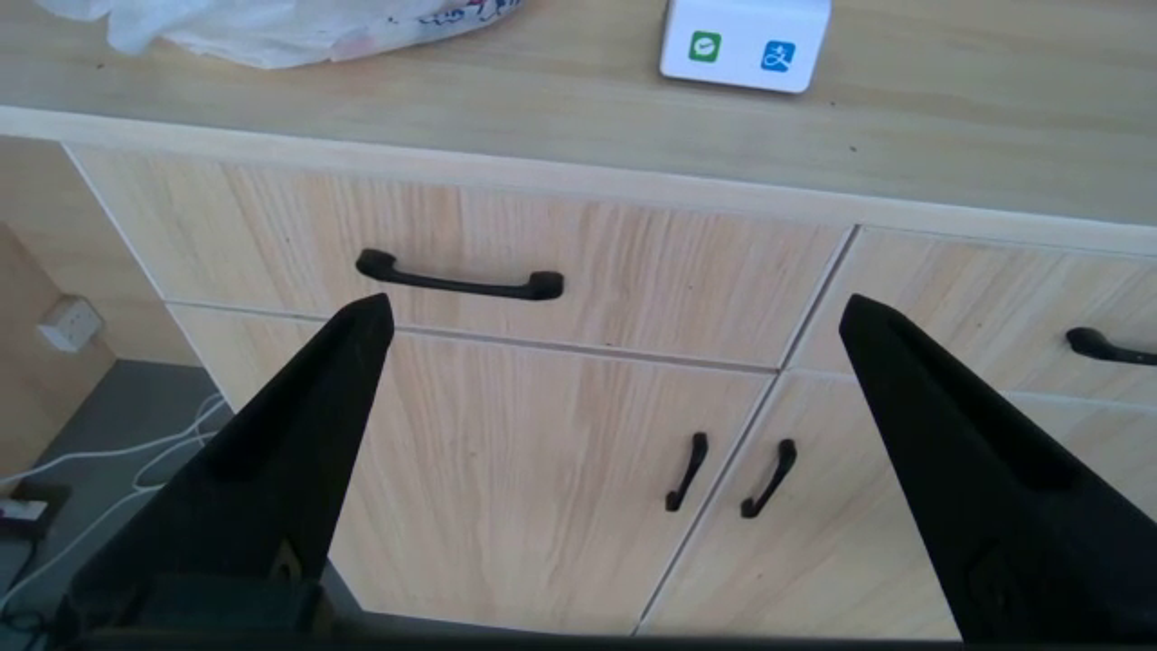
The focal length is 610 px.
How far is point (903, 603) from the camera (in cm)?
74.1
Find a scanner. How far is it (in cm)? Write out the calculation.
Position in the image: (745, 42)
Edge pixels: (662, 47), (821, 47)
Size in pixels = 821 - 662 = 159 px
Real size: about 9.4 cm
Depth = focal length * real size / size in pixels = 610 * 9.4 / 159 = 36.1 cm
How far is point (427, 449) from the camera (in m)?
0.557
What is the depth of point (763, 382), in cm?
43.5
